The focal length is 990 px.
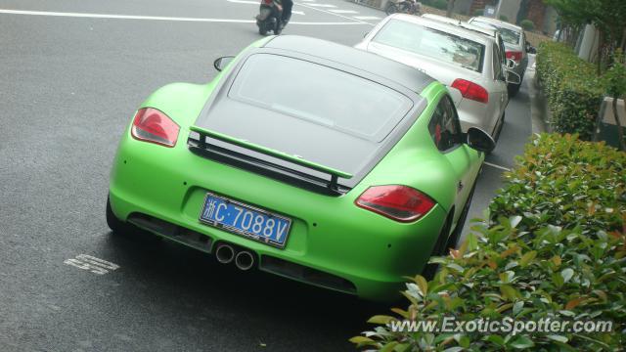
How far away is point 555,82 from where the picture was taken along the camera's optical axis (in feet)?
57.6

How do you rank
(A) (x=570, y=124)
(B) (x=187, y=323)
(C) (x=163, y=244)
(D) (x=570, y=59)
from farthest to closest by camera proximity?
(D) (x=570, y=59) > (A) (x=570, y=124) > (C) (x=163, y=244) > (B) (x=187, y=323)

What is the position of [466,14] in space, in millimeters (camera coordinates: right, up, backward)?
(11846, 12527, -76688)

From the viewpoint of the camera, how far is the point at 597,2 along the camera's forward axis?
1424 cm

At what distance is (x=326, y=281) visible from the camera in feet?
16.7

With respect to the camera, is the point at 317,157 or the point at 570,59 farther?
the point at 570,59

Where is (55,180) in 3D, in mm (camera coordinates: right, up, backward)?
(-1845, -32, -7094)

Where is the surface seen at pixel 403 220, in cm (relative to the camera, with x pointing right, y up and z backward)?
(46, -23, -506)

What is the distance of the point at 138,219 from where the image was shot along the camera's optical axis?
17.6 feet

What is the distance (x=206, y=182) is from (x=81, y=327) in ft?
3.13

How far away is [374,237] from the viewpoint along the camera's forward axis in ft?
16.3

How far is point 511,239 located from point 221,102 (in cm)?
208

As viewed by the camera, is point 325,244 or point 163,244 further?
point 163,244

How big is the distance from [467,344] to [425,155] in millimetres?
2779

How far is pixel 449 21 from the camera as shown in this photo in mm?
14531

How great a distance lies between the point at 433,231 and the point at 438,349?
234cm

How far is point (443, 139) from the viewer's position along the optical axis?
6367mm

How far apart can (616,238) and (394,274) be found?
1293 mm

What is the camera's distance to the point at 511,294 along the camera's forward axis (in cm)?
332

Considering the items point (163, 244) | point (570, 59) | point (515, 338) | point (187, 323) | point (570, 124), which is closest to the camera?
point (515, 338)

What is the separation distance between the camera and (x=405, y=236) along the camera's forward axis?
5.04m

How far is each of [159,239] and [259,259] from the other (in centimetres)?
107

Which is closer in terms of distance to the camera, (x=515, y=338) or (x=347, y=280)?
(x=515, y=338)
